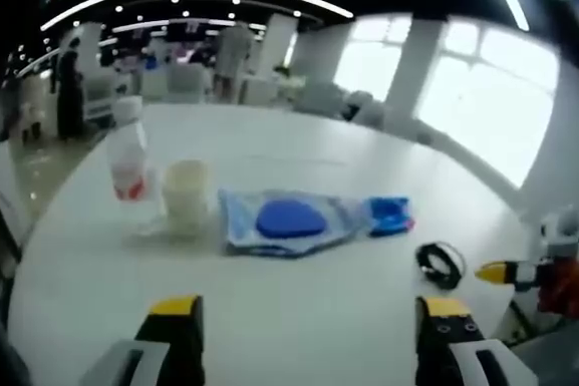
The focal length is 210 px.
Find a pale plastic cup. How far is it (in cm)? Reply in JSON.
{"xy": [188, 175], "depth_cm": 23.1}
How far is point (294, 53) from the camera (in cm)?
491.4
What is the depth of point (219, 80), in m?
2.024
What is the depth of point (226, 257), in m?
0.248
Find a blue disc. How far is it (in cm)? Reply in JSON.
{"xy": [283, 219], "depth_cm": 31.6}
